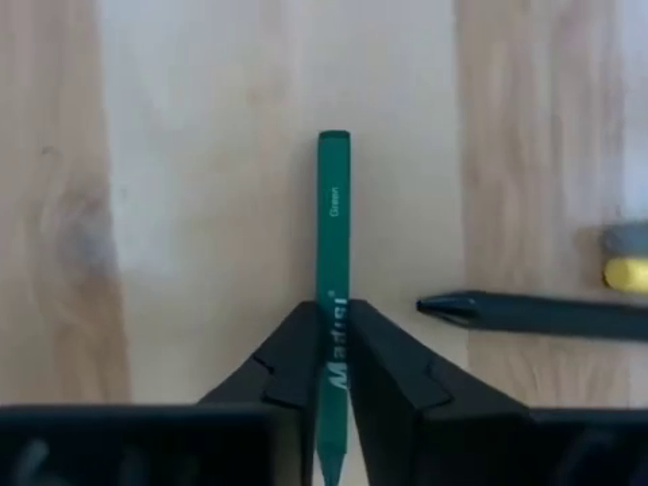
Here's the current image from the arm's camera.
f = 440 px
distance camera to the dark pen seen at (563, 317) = 0.107 m.
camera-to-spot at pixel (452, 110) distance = 0.105 m.
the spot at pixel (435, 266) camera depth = 0.107 m.
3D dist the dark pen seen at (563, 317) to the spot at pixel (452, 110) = 0.056 m.
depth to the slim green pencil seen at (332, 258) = 0.097 m.
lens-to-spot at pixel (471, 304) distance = 0.104 m.
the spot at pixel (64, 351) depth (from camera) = 0.096 m.
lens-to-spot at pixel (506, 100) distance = 0.106 m.
